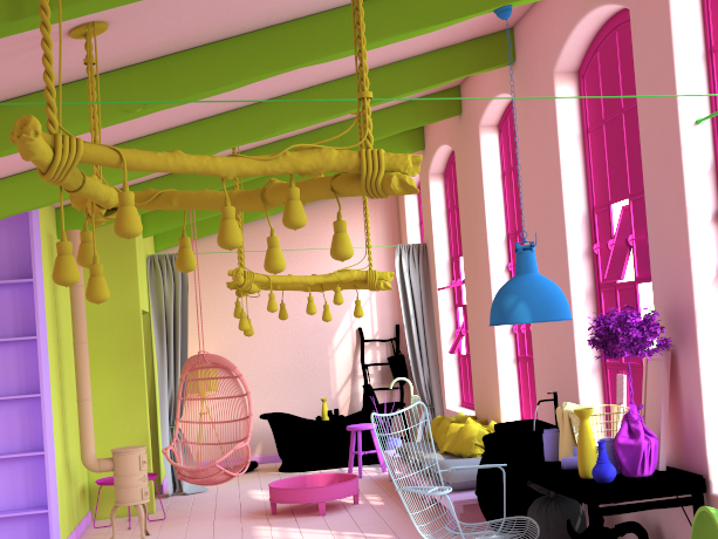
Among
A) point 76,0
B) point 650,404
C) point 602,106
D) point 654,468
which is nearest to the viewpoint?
point 76,0

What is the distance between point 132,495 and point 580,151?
496 cm

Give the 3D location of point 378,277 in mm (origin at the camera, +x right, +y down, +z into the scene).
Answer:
(193, 73, 9873)

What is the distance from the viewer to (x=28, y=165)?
7873 mm

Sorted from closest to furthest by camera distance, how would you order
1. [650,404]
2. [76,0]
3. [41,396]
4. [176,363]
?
[76,0]
[650,404]
[41,396]
[176,363]

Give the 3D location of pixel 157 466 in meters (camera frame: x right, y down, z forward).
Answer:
(-2.32, 2.29, 12.23)

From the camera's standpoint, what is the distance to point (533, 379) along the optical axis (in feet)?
30.8

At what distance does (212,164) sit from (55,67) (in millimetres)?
2036

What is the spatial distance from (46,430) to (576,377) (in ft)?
14.2

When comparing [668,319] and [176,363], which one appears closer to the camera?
[668,319]

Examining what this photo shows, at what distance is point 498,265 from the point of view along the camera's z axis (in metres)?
9.87

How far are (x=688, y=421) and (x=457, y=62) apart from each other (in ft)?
12.9

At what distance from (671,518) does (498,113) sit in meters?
4.82

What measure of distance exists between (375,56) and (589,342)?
3.29 m

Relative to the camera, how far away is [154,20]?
216 inches

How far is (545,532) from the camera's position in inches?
267

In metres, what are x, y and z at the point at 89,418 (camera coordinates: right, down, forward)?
(-2.38, 1.33, 9.47)

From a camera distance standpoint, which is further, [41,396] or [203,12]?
[41,396]

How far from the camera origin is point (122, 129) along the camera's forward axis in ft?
25.2

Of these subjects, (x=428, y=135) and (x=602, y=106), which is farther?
(x=428, y=135)

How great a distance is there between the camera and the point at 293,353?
47.3 ft

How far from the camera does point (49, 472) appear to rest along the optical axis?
868 centimetres

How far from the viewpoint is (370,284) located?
388 inches
